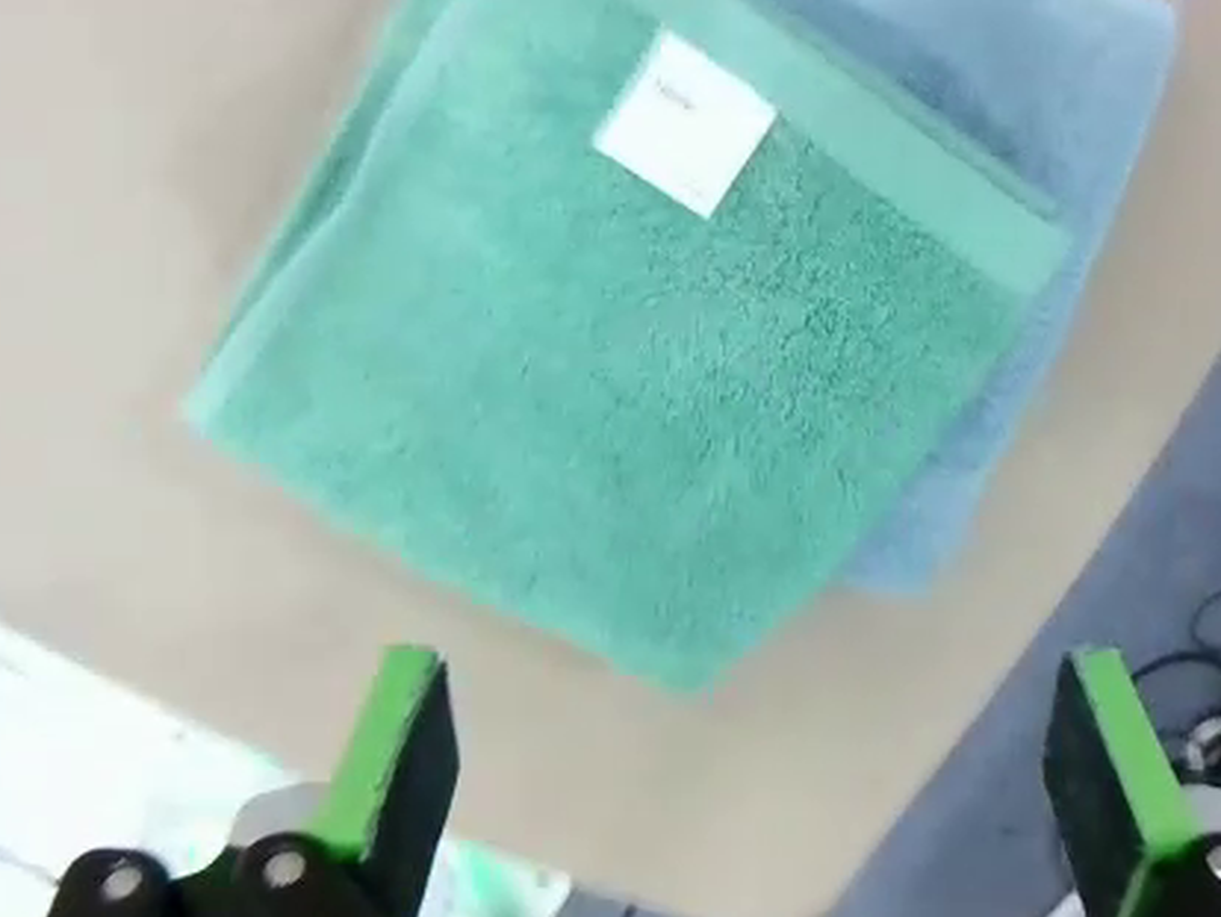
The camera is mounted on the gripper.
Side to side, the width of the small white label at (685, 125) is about 1.3 inches.
